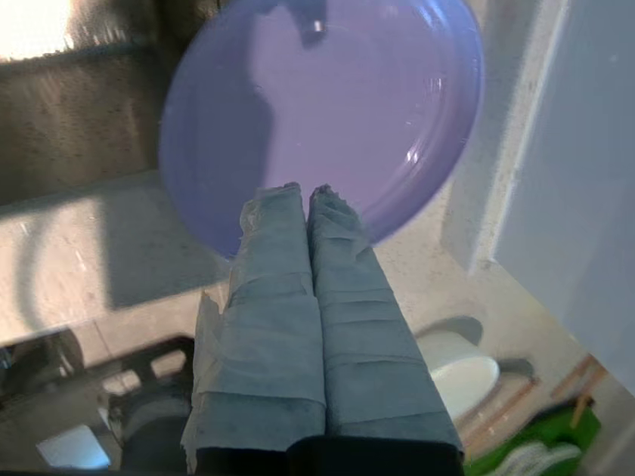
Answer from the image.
Which has more distance from the camera: the surface at [603, 470] or the surface at [541, 49]?
1) the surface at [603, 470]
2) the surface at [541, 49]
1) the surface at [603, 470]
Which has more distance from the camera: the surface at [559, 440] or the plate at [329, 94]?
1) the plate at [329, 94]
2) the surface at [559, 440]
2) the surface at [559, 440]
Which has more distance from the camera: the surface at [345, 69] or the surface at [184, 275]?
1) the surface at [345, 69]
2) the surface at [184, 275]
2) the surface at [184, 275]
I want to know how far the surface at [546, 70] is from the camera.
1) 11 centimetres
2) 30 centimetres
3) 18 centimetres
4) 7 centimetres
2) 30 centimetres
Any idea how far the plate at [329, 94] is from the surface at [559, 440]?
1) 164 centimetres
2) 75 centimetres
3) 243 centimetres
4) 111 centimetres
2) 75 centimetres
